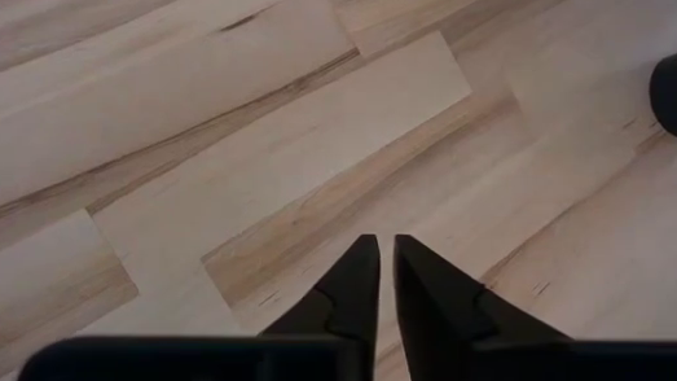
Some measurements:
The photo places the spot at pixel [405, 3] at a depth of 23.4 cm.
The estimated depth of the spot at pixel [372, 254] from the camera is 9.1 cm.
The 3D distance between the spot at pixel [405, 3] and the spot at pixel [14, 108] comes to 19.9 cm.
